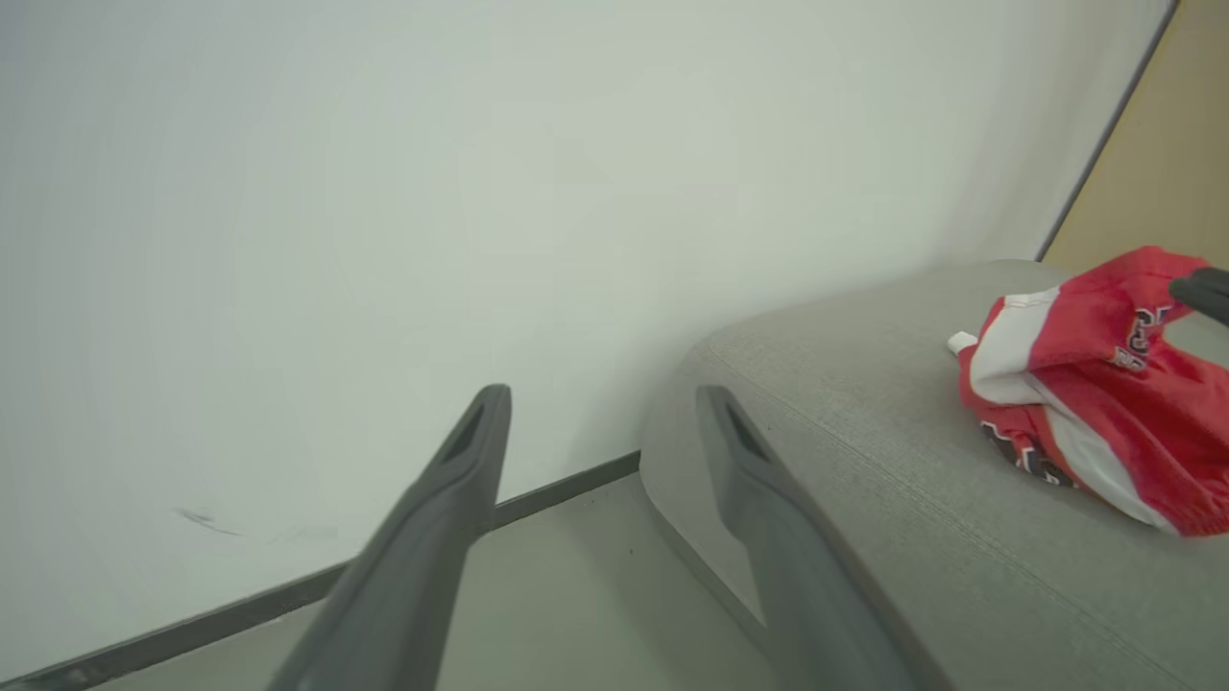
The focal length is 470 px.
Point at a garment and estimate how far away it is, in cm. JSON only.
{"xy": [1102, 404], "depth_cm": 29.8}
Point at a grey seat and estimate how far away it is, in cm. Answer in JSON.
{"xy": [1051, 596], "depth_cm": 28.1}
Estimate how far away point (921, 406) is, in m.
0.40
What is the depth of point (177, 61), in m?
0.28
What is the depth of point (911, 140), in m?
0.73
